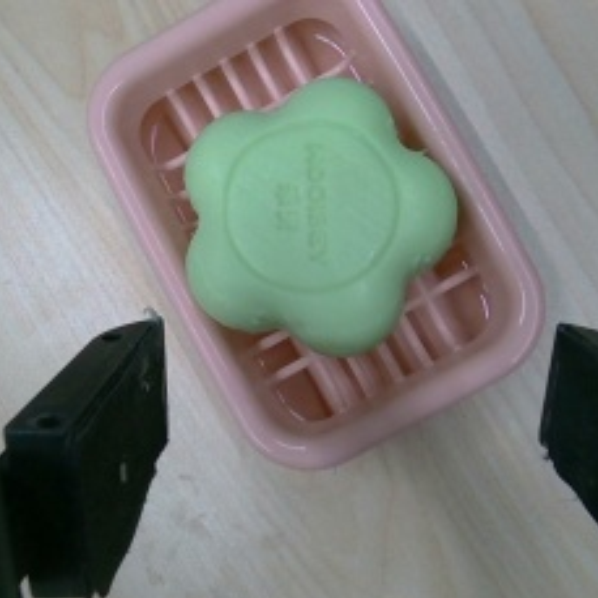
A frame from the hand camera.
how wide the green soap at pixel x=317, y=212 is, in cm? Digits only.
6.0
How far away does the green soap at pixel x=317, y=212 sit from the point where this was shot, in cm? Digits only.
12.5
